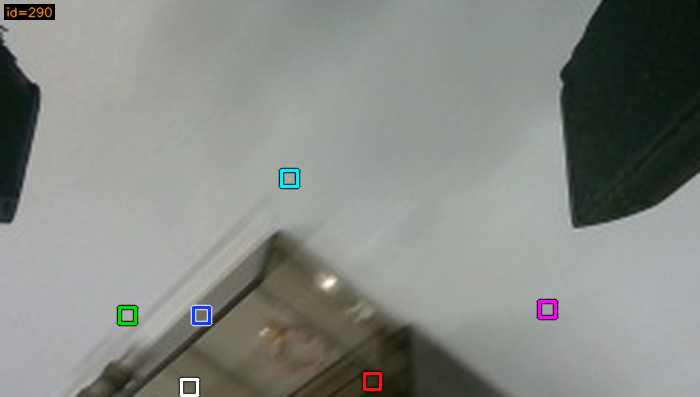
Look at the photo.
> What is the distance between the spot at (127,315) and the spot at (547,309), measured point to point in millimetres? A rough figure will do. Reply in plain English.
Straight-line distance, the spot at (127,315) to the spot at (547,309): 183 millimetres.
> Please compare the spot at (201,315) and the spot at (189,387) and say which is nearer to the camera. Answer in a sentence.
Between the spot at (189,387) and the spot at (201,315), the nearer to the camera turns out to be the spot at (201,315).
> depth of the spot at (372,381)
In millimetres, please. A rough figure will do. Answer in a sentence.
The spot at (372,381) appears at a camera distance of 274 millimetres.
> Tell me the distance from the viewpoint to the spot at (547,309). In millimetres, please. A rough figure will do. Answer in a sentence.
From the lens, the spot at (547,309) is about 260 millimetres away.
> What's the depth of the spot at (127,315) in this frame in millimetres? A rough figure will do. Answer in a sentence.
Measured from the camera, the spot at (127,315) is 273 millimetres away.
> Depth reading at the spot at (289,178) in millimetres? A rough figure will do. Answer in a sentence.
Seen from the camera, the spot at (289,178) lies at a depth of 231 millimetres.
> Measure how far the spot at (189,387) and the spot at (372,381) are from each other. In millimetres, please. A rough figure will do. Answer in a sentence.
From the spot at (189,387) to the spot at (372,381) it is 89 millimetres.
